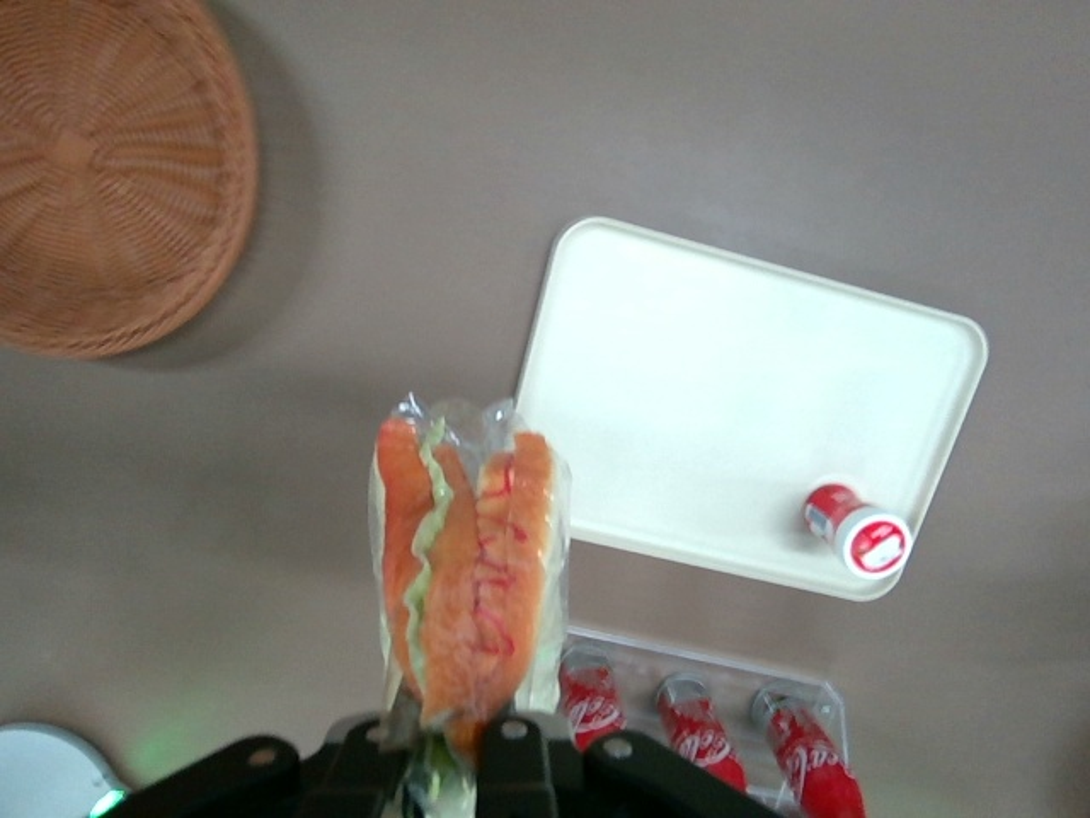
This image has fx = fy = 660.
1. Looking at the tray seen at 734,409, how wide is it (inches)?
The tray seen at 734,409 measures 10.5 inches across.
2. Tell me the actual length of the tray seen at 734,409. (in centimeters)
The overall length of the tray seen at 734,409 works out to 38.5 centimeters.
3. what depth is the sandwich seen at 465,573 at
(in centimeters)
The sandwich seen at 465,573 has a depth from the camera of 15.4 centimeters.
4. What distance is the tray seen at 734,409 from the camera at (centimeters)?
The tray seen at 734,409 is at a depth of 56.6 centimeters.
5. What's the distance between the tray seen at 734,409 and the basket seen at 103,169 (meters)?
The segment joining the tray seen at 734,409 and the basket seen at 103,169 has a length of 0.530 meters.
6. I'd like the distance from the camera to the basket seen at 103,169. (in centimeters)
Relative to the camera, the basket seen at 103,169 sits at a depth of 49.2 centimeters.
